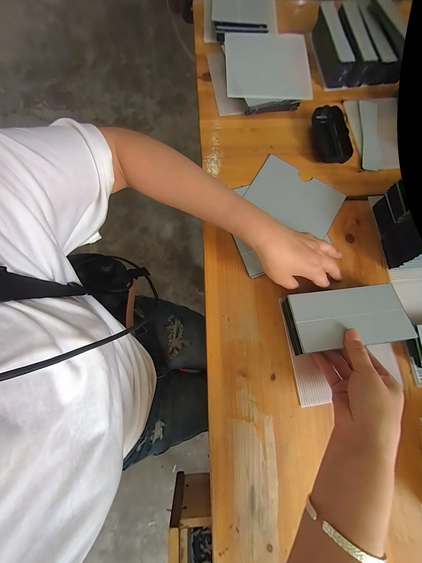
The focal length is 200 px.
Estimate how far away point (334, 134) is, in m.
0.354
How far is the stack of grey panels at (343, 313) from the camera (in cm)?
28.7
